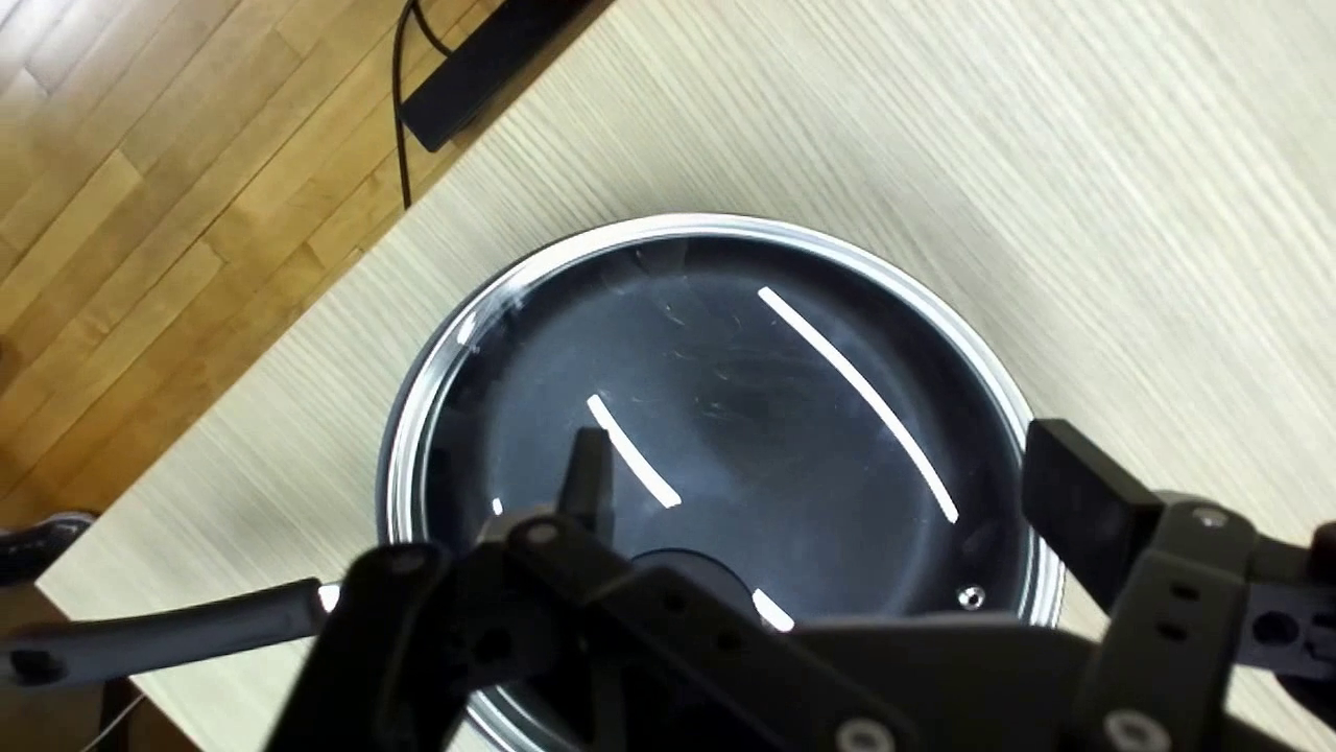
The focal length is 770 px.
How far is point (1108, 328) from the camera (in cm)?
33.6
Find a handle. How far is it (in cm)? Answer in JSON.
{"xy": [71, 654], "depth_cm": 32.5}
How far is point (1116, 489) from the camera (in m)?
0.129
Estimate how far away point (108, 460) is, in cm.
134.5
